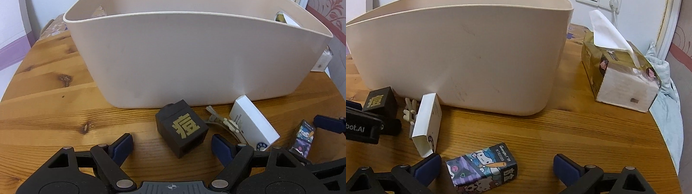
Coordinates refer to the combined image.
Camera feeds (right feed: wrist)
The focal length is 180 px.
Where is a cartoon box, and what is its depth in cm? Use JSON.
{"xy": [484, 174], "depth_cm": 12.3}
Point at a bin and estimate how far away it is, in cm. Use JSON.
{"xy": [461, 54], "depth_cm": 13.9}
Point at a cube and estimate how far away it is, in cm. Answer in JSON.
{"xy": [379, 100], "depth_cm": 16.9}
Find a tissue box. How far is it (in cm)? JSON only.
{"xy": [620, 76], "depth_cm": 18.4}
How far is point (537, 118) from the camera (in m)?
0.196
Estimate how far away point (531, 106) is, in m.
0.176
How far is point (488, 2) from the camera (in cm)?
27.1
